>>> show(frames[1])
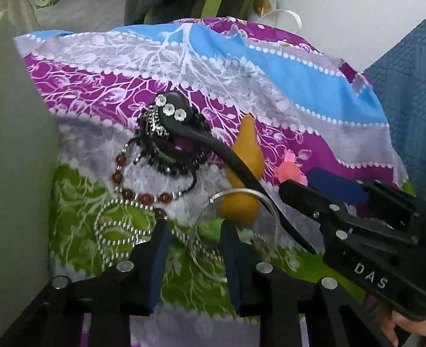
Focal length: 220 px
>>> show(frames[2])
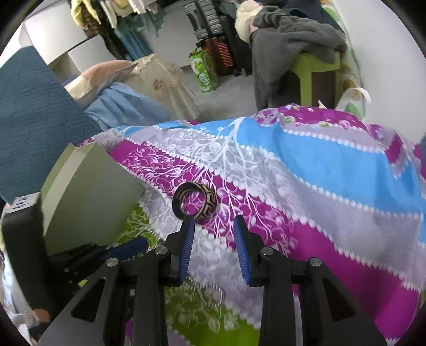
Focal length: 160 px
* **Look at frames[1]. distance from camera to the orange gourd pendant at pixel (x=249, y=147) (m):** 0.16
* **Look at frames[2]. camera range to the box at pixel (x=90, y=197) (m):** 0.16
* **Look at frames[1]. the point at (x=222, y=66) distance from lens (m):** 0.21
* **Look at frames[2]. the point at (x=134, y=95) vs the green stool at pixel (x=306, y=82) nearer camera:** green stool at pixel (x=306, y=82)
